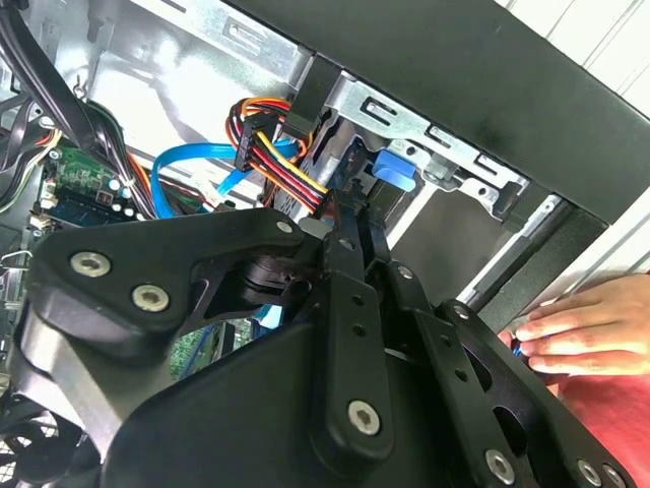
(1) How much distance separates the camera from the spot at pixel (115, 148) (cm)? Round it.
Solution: ~22 centimeters
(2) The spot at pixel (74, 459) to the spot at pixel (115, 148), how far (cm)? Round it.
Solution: ~27 centimeters
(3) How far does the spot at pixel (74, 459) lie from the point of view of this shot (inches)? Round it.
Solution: ~13 inches
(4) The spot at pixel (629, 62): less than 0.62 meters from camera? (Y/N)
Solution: Y
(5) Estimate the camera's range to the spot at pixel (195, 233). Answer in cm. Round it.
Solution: ~9 centimeters
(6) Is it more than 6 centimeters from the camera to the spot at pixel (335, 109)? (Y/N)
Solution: Y
